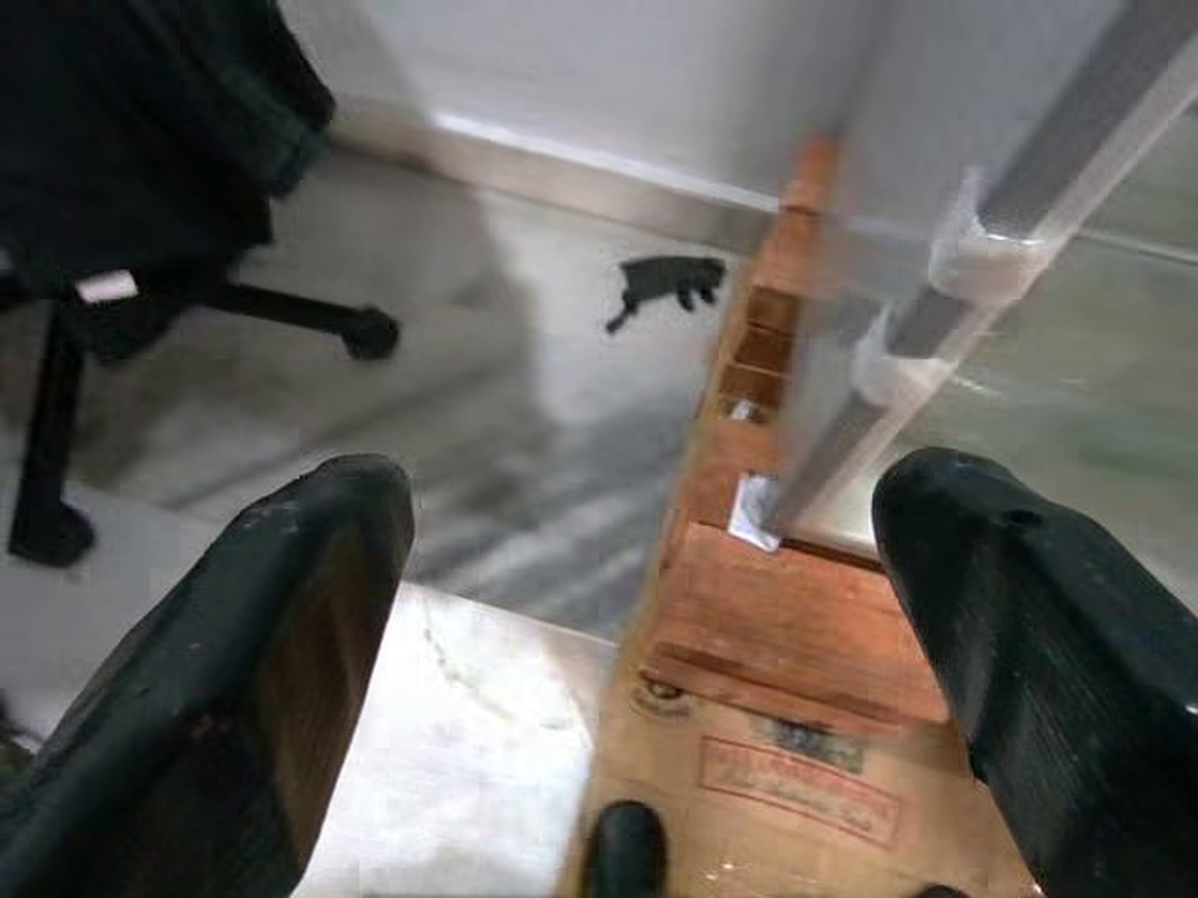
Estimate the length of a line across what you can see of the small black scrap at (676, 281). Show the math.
Actual size ≈ 12.5 cm
Endpoints: (621, 297), (724, 268)
Size in the image = √((724 - 621)² + (297 - 268)²) = 107 px
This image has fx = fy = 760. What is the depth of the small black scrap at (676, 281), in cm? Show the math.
Depth = focal length × actual size / size in the image = 760 × 12.5 / 107 = 88.8 cm
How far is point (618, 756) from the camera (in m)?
0.671
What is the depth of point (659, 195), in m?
0.851
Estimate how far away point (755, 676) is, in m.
0.538
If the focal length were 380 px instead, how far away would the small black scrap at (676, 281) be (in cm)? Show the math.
Depth = focal length × actual size / size in the image = 380 × 12.5 / 107 = 44.4 cm
